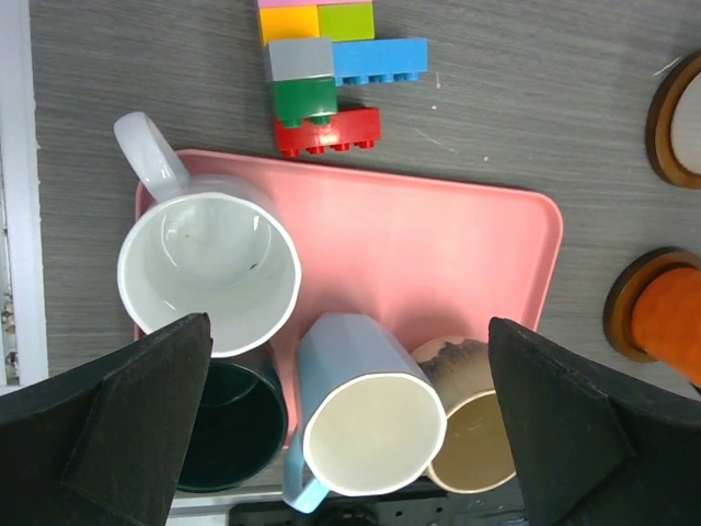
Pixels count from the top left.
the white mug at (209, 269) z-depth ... 12.6in
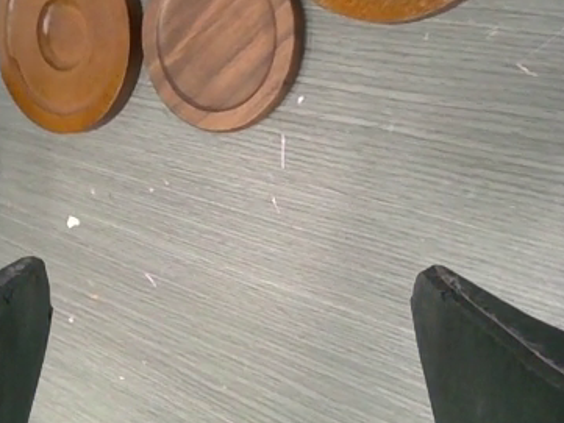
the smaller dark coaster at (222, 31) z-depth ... 12.2in
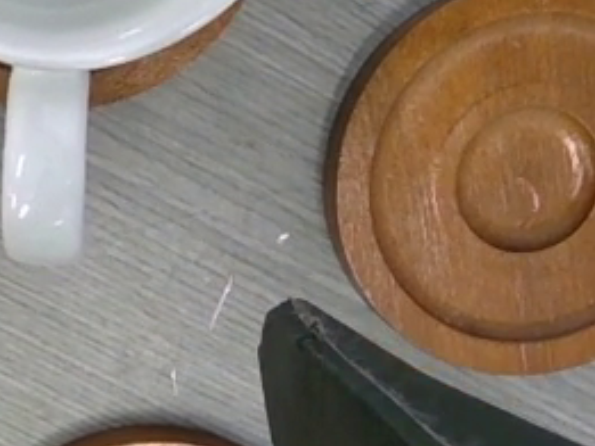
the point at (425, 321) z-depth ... 11.4in
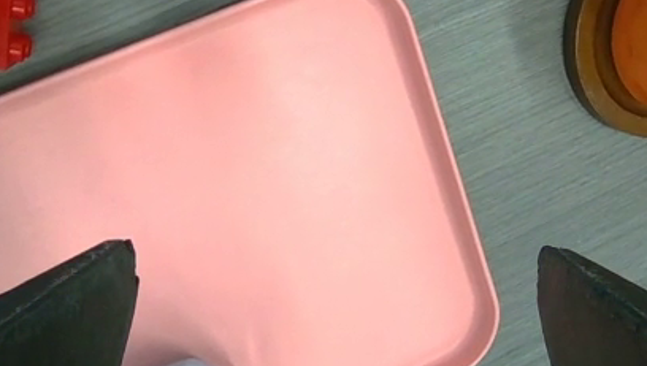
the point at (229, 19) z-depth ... 11.8in
